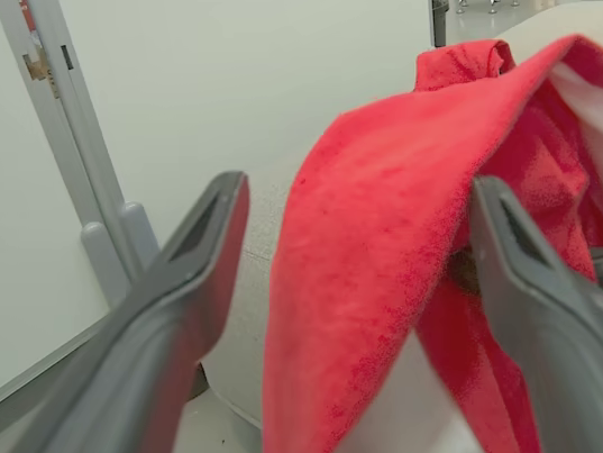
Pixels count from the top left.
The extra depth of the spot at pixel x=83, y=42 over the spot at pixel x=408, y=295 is 68.3 cm.
